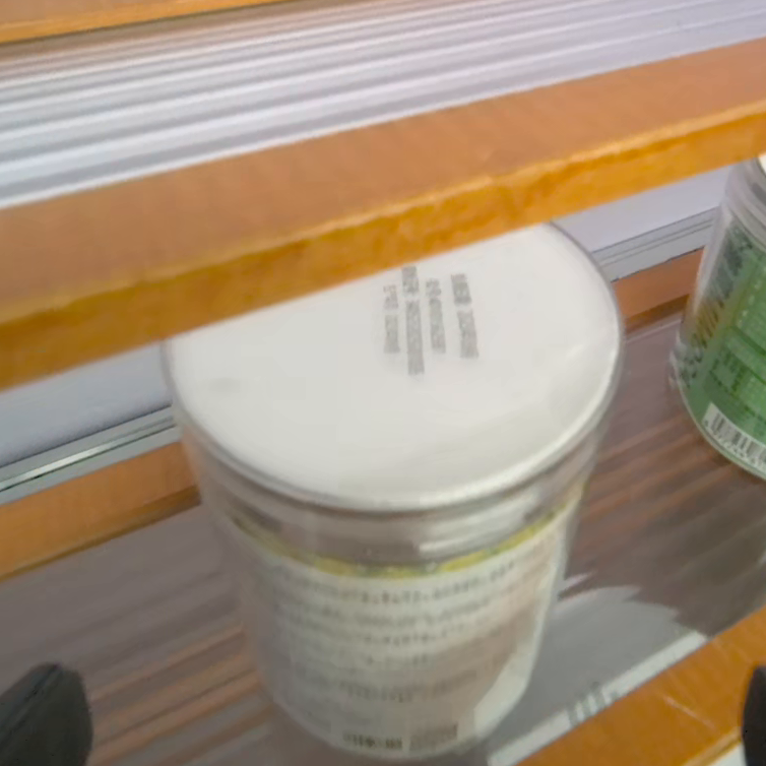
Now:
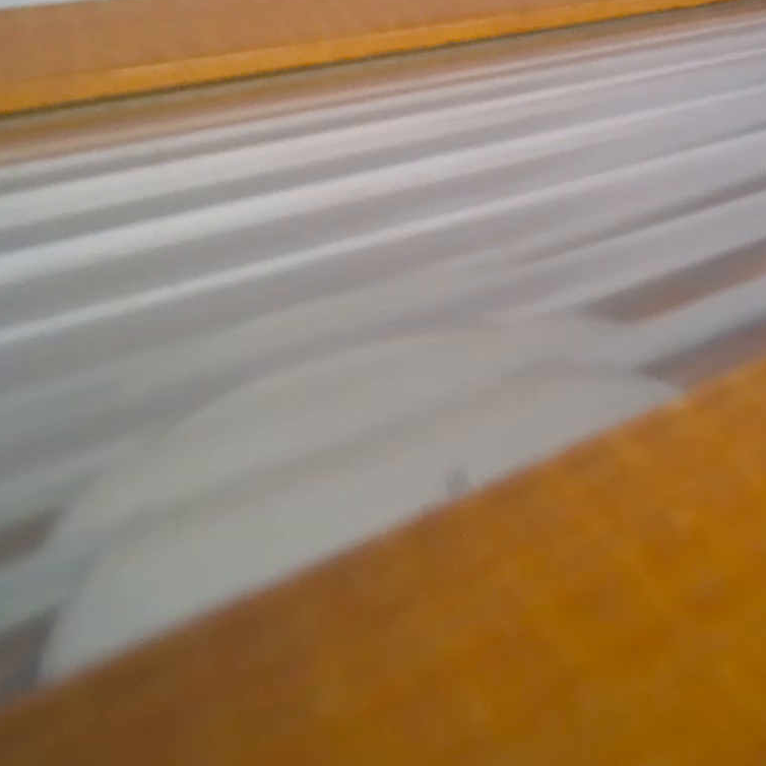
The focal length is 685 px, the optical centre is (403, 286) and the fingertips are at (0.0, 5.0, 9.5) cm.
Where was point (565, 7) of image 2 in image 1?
out of view
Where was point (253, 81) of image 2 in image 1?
[257, 8]
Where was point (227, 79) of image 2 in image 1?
[241, 6]
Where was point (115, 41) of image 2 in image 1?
out of view
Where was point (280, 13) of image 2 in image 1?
out of view
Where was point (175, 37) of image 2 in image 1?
out of view
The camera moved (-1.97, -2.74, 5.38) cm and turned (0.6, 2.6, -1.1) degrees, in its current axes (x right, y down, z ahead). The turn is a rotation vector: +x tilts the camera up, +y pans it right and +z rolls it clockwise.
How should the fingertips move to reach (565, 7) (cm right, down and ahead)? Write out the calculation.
Match in image 1: out of view, so can't triangulate
Depth by eye ≈ 11.0 cm
Right of the camera ≈ 2.6 cm
Down from the camera ≈ -4.2 cm
Offset = (right, down, depth) - fingertips = (2.6, -4.2, 11.0) - (0.0, 5.0, 9.5) = (2.6, -9.2, 1.5) cm
Would closing now pinch that exact spot? no
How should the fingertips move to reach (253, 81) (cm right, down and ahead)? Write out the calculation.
Match in image 1: (257, 8)
Lens distortion: small, but non-square pixels can throw off triangulation
Depth by eye ≈ 9.0 cm
Right of the camera ≈ -2.0 cm
Down from the camera ≈ -2.5 cm
Offset = (right, down, depth) - fingertips = (-2.0, -2.5, 9.0) - (0.0, 5.0, 9.5) = (-2.0, -7.5, -0.5) cm
Would closing now pinch that exact spot? no
